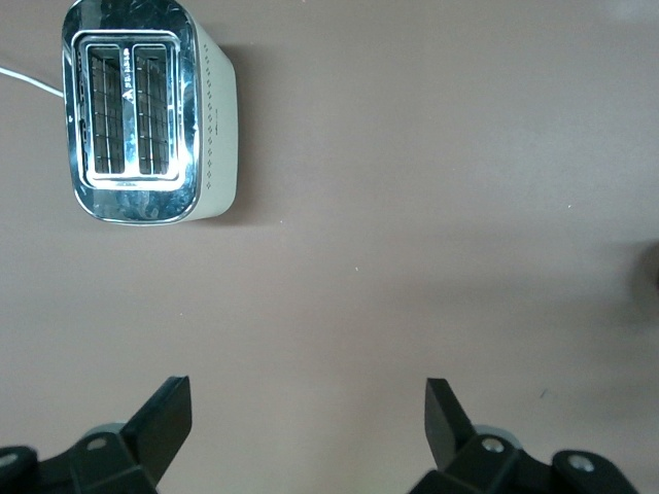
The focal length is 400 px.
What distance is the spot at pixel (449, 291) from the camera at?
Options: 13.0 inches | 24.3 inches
24.3 inches
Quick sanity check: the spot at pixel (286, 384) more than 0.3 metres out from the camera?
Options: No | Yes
Yes
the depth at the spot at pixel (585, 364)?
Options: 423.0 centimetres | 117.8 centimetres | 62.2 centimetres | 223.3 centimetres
62.2 centimetres
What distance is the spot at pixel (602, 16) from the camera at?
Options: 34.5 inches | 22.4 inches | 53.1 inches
22.4 inches
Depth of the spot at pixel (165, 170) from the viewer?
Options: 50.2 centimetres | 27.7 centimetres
50.2 centimetres
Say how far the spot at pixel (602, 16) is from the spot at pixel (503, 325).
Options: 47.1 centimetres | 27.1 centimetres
47.1 centimetres
